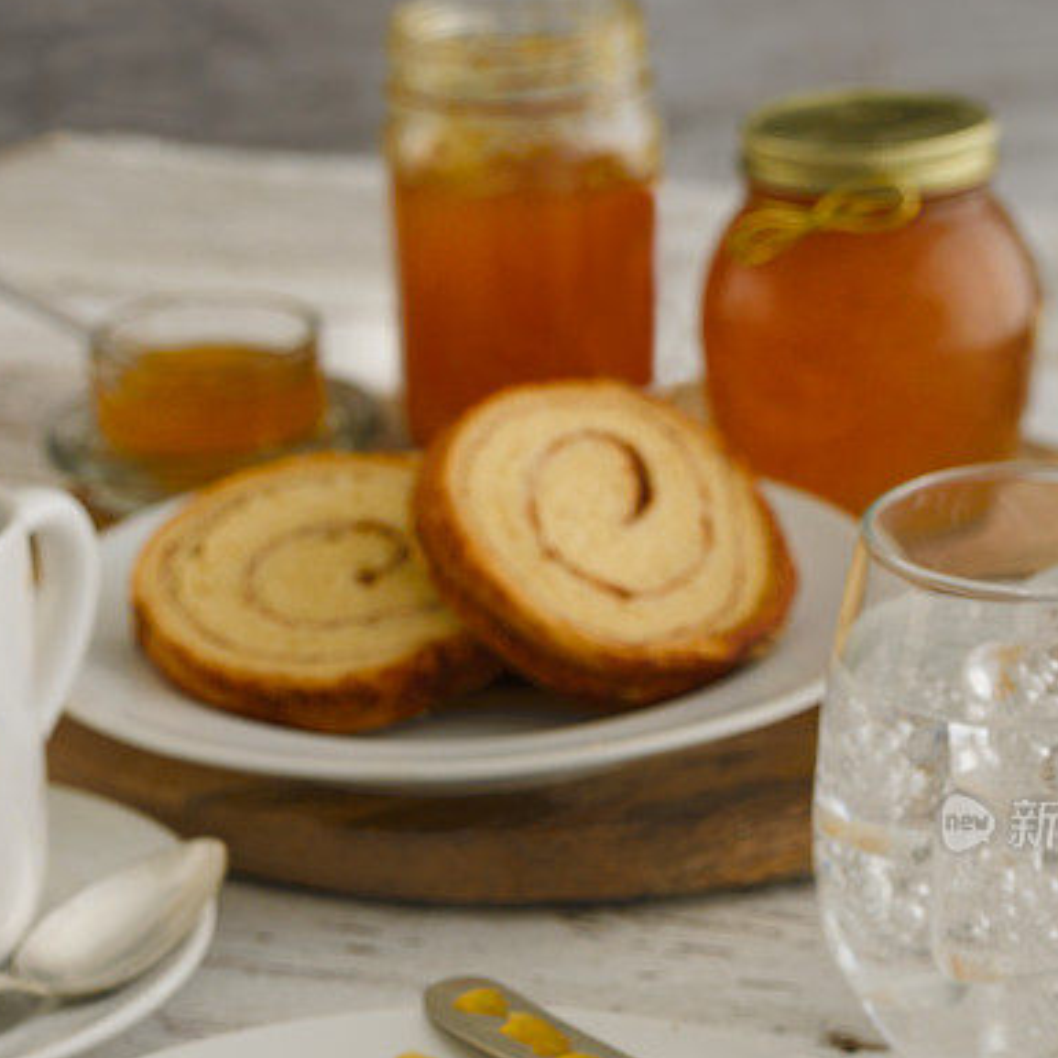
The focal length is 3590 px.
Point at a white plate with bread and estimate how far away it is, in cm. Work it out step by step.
Pixel: (471, 603)
Endpoints: (92, 647), (845, 559)
Size in pixels = √((845 − 92)² + (647 − 559)²) = 758 px
Actual size ≈ 20.4 cm
Distance = focal length × actual size / size in pixels = 3590 × 20.4 / 758 = 96.6 cm
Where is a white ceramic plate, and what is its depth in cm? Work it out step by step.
Pixel: (482, 718)
Endpoints: (81, 718), (823, 669)
Size in pixels = √((823 − 81)² + (718 − 669)²) = 744 px
Actual size ≈ 19.3 cm
Distance = focal length × actual size / size in pixels = 3590 × 19.3 / 744 = 93.1 cm
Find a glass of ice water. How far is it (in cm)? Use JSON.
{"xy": [1040, 776], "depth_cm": 77.8}
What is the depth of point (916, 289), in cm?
106.8
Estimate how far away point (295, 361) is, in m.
1.138
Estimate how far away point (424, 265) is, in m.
1.145
